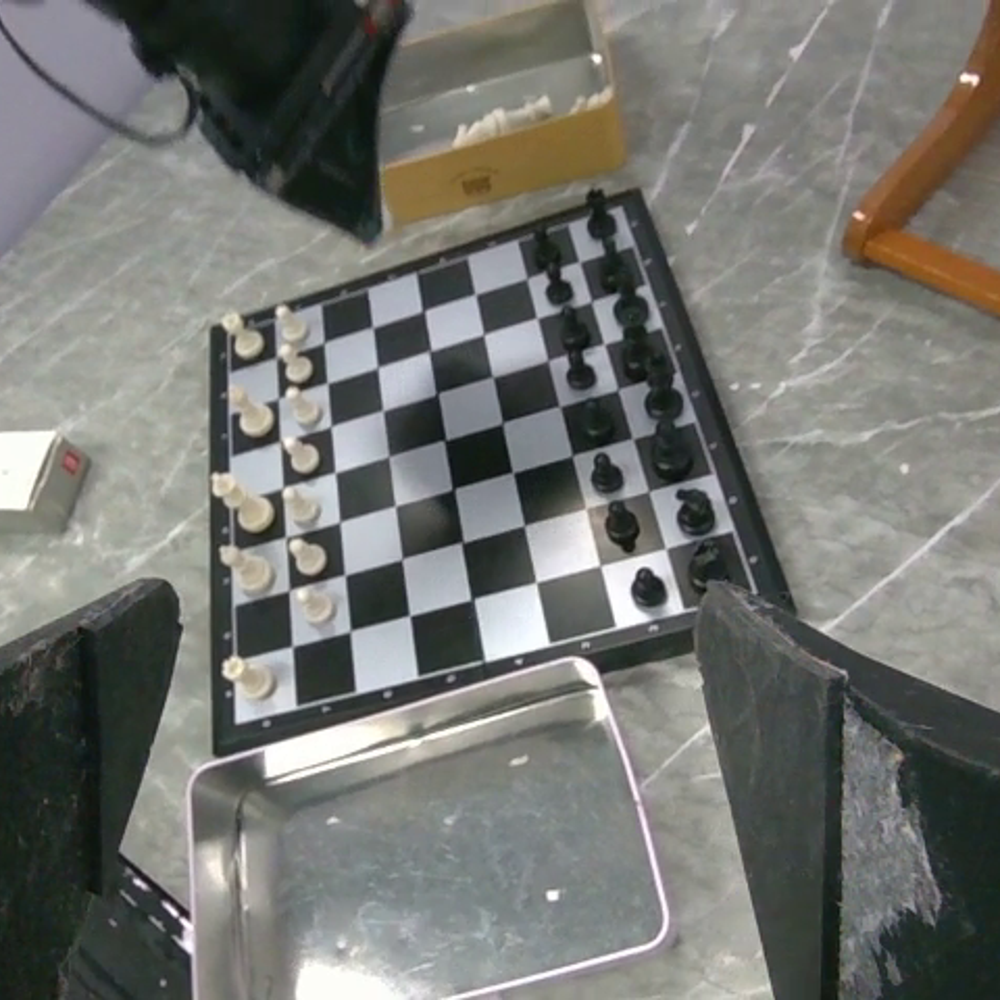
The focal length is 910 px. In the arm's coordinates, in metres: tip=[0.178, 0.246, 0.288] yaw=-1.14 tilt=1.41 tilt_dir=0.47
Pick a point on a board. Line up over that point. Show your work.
Board: pixel (465, 480)
Spot straight below the gripper: (639, 863)
Error right in the picture ≈ -0.070 m
Error up in the picture ≈ 0.188 m
Picture right, in the arm's axes = (cos(yaw), sin(yaw)) = (cos(-1.14), sin(-1.14)) = (0.418, -0.909)
Picture up, in the arm's axes = (-sin(yaw), cos(yaw)) = (0.909, 0.418)
Move = error right · picture right + error up · picture up = -0.070 · (0.418, -0.909) + 0.188 · (0.909, 0.418) = (0.142, 0.142) m
Goal = tip + move = (0.178, 0.246) + (0.142, 0.142) = (0.320, 0.388) m
Length of the move = √(0.142² + 0.142²) = 0.201 m
Lined up to begin with (within 0.02 m)? 0.201 ≥ 0.02, so no
